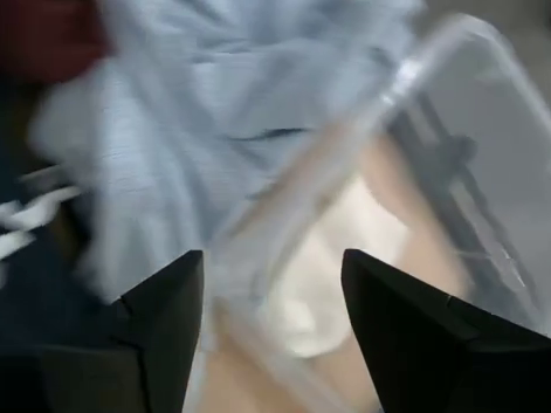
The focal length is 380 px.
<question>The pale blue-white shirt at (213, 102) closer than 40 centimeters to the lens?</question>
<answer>yes</answer>
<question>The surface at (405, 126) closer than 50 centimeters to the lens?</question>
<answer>yes</answer>
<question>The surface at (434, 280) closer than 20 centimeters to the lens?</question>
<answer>no</answer>
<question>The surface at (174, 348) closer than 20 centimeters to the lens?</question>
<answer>yes</answer>
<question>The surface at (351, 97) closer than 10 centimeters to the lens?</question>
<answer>no</answer>
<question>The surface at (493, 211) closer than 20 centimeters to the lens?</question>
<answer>no</answer>
